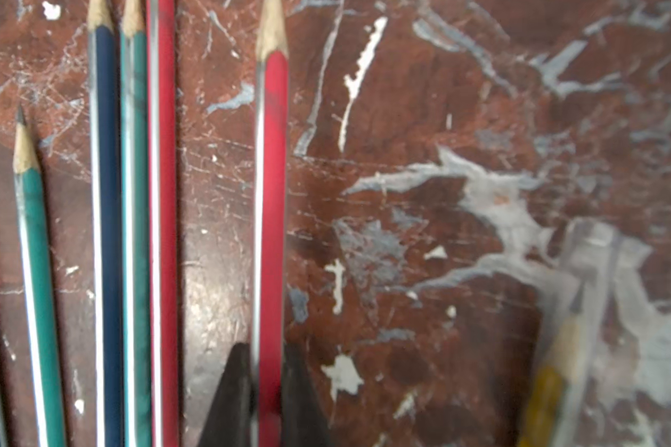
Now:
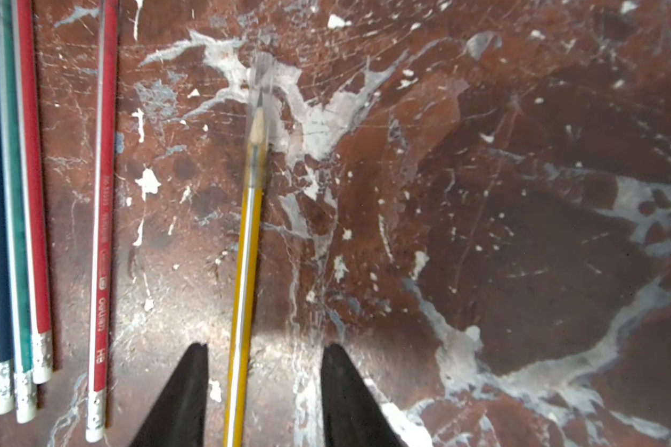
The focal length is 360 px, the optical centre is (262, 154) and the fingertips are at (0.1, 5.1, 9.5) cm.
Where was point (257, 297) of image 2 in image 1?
out of view
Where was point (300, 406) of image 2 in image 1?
out of view
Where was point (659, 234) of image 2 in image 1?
out of view
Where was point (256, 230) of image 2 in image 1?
out of view
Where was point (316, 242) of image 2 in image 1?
out of view
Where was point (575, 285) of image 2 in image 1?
out of view
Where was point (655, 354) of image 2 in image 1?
out of view
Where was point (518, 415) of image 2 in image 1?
out of view
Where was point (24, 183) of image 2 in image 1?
[154, 345]
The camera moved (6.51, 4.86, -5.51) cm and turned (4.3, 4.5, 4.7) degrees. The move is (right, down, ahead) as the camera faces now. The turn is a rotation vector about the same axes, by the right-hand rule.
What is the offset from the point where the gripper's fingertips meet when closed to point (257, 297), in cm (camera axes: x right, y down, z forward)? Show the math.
Same point in image 1: out of view, so can't triangulate
Depth by eye ≈ 14.0 cm
Right of the camera ≈ -0.2 cm
Down from the camera ≈ 5.2 cm
Offset = (right, down, depth) - fingertips = (-0.2, 5.2, 14.0) - (0.1, 5.1, 9.5) = (-0.3, 0.1, 4.5) cm
Between the fingers? no
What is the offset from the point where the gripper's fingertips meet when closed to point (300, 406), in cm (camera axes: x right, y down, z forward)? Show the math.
Same point in image 1: out of view, so can't triangulate
Depth by eye ≈ 13.8 cm
Right of the camera ≈ 1.4 cm
Down from the camera ≈ 9.0 cm
Offset = (right, down, depth) - fingertips = (1.4, 9.0, 13.8) - (0.1, 5.1, 9.5) = (1.3, 3.9, 4.3) cm
Between the fingers? no
